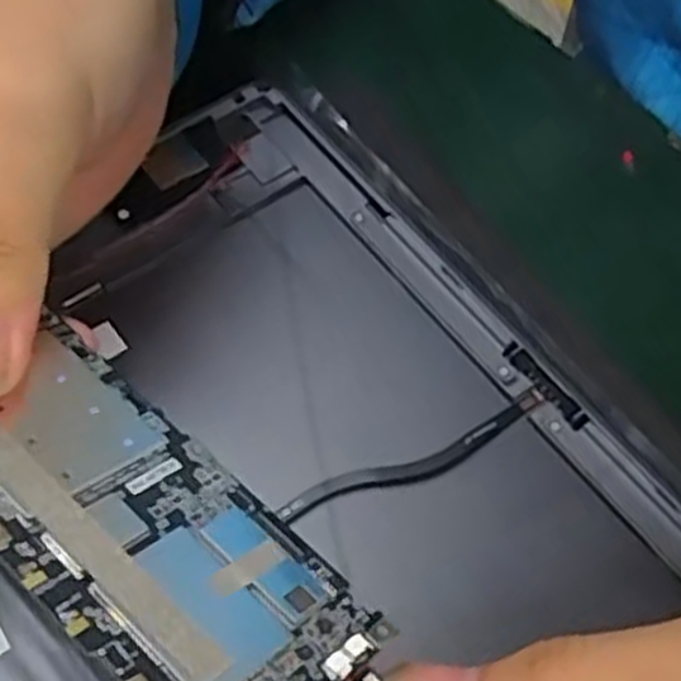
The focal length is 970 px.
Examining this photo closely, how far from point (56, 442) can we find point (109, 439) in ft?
0.033

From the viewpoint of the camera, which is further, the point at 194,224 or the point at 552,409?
the point at 194,224

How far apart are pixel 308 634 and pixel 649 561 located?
9.6 centimetres

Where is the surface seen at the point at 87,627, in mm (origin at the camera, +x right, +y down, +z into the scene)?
(-41, 47, 157)

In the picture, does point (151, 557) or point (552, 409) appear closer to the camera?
point (151, 557)

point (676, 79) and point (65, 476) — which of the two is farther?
point (676, 79)

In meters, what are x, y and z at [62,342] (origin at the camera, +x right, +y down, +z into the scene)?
(-0.058, 0.000, 0.204)

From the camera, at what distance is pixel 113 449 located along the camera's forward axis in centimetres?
18.5

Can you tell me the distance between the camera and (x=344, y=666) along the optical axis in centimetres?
16.4

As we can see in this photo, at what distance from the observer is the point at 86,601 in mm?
161

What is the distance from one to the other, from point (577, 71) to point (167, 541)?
276 mm

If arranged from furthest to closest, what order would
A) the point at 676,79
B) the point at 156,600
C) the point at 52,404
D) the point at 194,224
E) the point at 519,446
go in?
the point at 676,79 > the point at 194,224 > the point at 519,446 > the point at 52,404 > the point at 156,600

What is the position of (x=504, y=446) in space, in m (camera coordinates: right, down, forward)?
(0.041, 0.027, 0.246)

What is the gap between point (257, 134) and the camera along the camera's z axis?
0.287 meters

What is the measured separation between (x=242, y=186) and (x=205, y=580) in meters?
0.141

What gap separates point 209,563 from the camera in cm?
17.2

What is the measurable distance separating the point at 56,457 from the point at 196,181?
0.396 feet

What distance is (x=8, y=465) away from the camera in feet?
0.573

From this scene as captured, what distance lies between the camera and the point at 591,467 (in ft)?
0.784

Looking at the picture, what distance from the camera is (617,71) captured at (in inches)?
14.49

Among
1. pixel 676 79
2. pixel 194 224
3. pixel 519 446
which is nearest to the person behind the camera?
pixel 519 446

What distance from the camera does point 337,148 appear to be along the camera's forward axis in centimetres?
28.8
